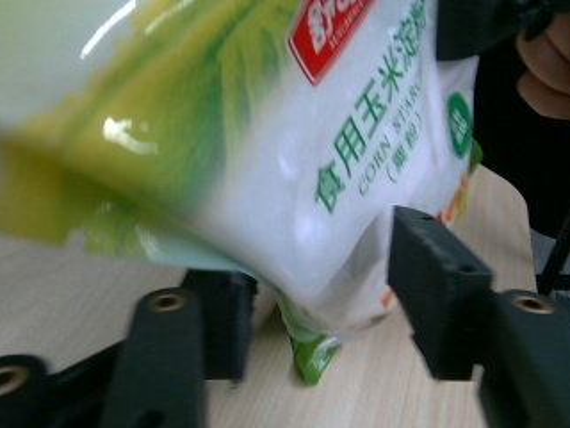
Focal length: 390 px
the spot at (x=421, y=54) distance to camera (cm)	11.8
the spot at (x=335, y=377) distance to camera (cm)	16.9
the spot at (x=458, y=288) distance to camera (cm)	7.3
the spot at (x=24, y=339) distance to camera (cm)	13.6
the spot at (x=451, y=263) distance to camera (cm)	7.7
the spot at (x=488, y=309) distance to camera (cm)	7.3
